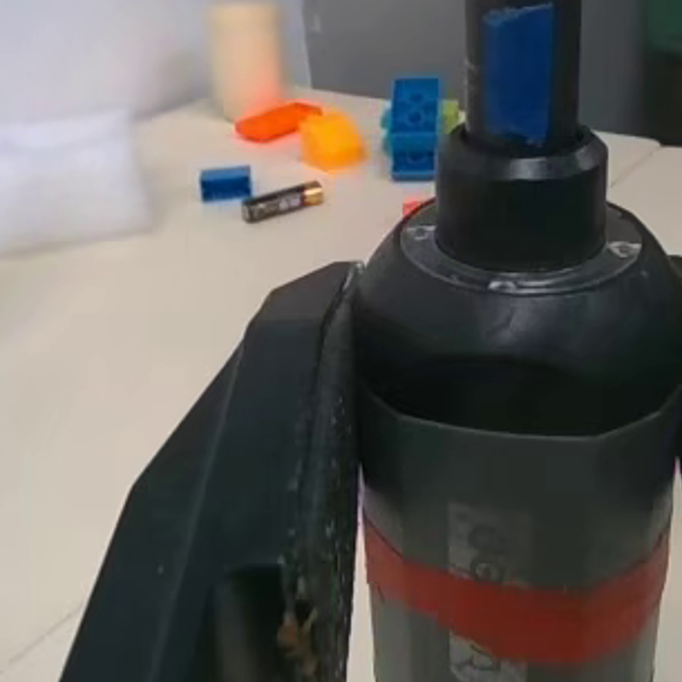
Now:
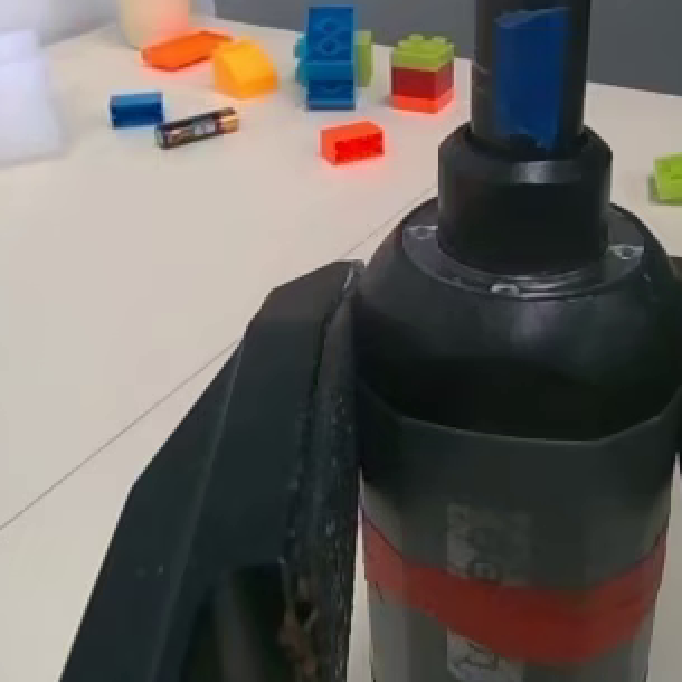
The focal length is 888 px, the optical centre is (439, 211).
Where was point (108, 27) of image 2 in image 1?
[203, 101]
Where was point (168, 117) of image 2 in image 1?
[255, 191]
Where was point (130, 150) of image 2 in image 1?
[217, 225]
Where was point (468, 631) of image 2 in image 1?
on the gripper
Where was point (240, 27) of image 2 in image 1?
[333, 98]
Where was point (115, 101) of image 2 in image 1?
[204, 176]
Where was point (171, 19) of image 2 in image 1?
[264, 91]
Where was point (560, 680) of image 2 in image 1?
on the gripper
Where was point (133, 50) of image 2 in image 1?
[227, 122]
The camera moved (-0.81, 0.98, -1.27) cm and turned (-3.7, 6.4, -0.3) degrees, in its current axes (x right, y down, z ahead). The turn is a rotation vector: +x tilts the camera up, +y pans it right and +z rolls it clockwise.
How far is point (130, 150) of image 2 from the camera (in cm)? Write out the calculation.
Same point in image 1: (217, 225)
Lens distortion: small
Without the rotation = (217, 225) rotated by (3.7, -6.4, 0.3) degrees = (108, 166)
Shift in x = 108 − 130 = -22 px
Pixels from centre = 108 − 439 = -331 px
Depth = (focal length × move right − pixels from centre × move ahead) / shift = (888 × (-0.81) − (-331) × (-1.27)) / (-22) = (-719.28 − 420.37) / (-22) = -1139.65 / (-22) = 51.8 cm
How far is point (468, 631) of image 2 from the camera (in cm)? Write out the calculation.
Same point in image 1: it moves with the camera, so can't triangulate
Depth by eye ≈ 8.6 cm
